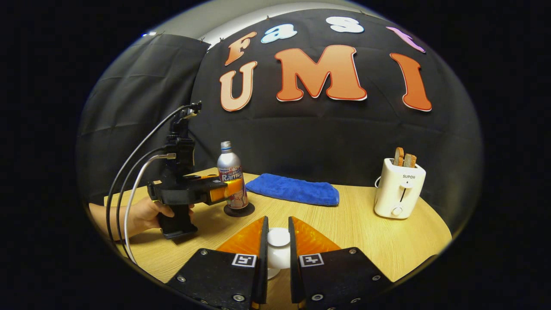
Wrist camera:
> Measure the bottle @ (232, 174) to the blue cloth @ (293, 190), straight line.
Straight line: 9.4 inches.
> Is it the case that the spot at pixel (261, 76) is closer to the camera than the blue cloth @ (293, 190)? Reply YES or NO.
NO
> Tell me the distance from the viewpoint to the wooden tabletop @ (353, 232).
That's 8.9 inches.
